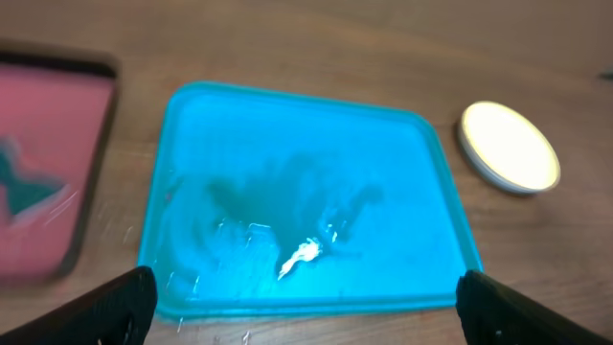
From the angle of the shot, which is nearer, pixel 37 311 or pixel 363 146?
pixel 37 311

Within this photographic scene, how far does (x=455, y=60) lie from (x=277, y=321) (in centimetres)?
64.9

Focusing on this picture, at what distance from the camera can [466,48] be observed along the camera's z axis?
72.5 centimetres

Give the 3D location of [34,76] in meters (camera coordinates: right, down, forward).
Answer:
(-0.334, -0.119, 0.376)

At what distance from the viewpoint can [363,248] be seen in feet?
1.28

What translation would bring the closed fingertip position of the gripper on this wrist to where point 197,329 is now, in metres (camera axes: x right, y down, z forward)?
(-0.106, 0.117, 0.205)

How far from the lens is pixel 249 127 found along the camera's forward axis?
1.419 feet

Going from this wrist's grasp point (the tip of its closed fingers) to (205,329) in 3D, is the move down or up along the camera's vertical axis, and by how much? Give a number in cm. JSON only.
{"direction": "down", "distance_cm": 11.8}

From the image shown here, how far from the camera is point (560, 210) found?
1.739 ft

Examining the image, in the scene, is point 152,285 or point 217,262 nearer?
point 152,285

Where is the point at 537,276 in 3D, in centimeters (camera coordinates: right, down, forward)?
(33.3, 14.9, 44.5)

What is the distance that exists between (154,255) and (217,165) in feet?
0.42

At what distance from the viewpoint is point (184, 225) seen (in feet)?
1.12

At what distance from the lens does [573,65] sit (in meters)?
0.79

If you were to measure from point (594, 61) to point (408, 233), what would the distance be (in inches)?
31.02

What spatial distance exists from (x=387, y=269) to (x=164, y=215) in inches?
10.66

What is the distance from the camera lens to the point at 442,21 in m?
0.68

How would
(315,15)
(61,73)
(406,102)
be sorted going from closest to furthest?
1. (61,73)
2. (406,102)
3. (315,15)

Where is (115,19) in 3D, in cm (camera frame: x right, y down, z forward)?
(-29.4, -23.6, 47.2)

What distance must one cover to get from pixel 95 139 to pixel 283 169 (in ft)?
0.73

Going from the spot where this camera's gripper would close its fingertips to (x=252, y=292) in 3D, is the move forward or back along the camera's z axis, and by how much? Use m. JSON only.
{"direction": "forward", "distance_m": 0.233}

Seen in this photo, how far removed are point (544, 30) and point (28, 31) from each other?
0.97 m

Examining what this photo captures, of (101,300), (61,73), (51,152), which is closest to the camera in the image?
(101,300)

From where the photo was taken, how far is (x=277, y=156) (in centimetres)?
42.2

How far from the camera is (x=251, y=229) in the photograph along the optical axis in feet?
1.19

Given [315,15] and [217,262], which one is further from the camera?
[315,15]

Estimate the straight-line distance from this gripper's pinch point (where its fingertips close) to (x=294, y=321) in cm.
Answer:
26.4
